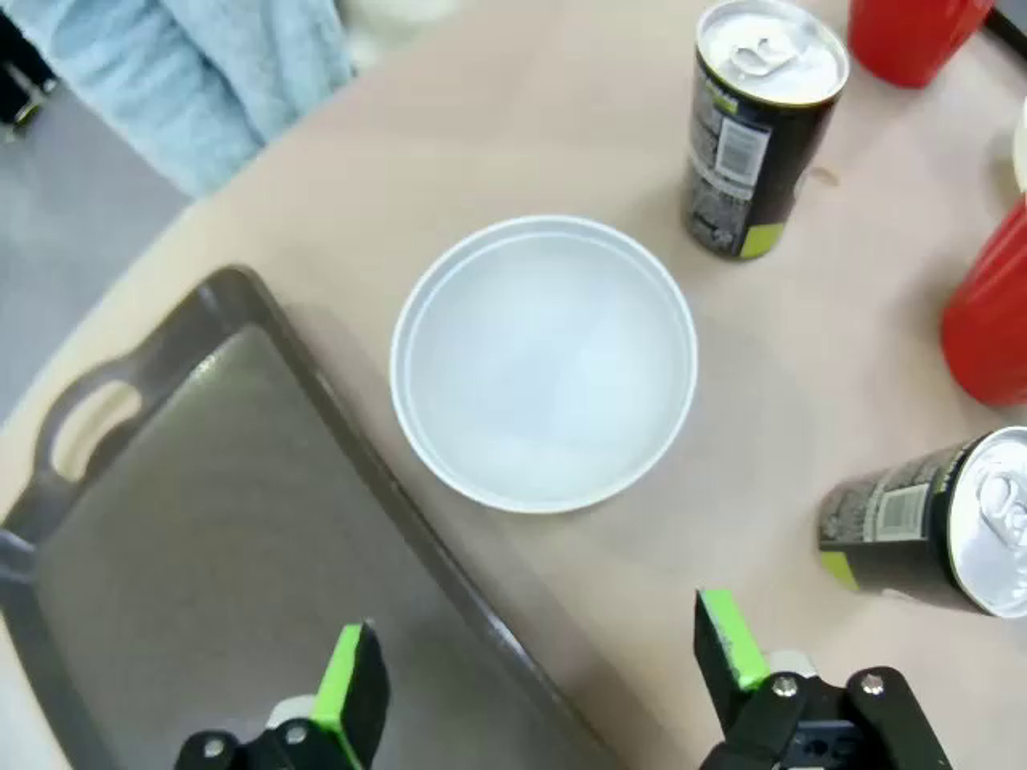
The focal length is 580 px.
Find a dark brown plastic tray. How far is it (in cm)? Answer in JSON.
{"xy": [191, 530], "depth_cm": 26.2}
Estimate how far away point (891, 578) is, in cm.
15.3
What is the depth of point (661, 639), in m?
0.22
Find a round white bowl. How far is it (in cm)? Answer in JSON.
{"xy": [544, 361], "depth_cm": 25.4}
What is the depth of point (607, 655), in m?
0.22
